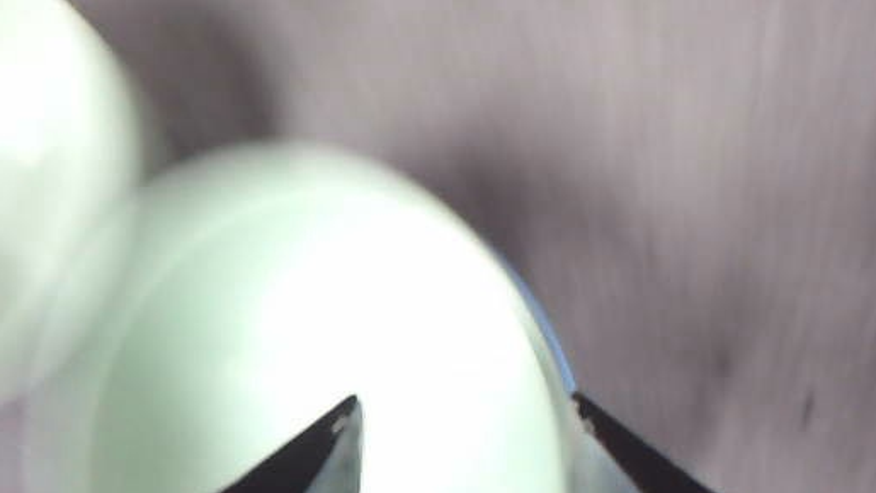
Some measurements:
**Tell me the along-axis distance from the gripper's tips to the nested green bowl at pixel x=301, y=354. I need it in inches. A rough figure will do. Number only.**
4

**Find the left/right offset of the nested green bowl at pixel x=301, y=354 relative to the tips of the gripper. I need it in inches. A rough figure will do. Number only. Use signs: + is right.**
-2

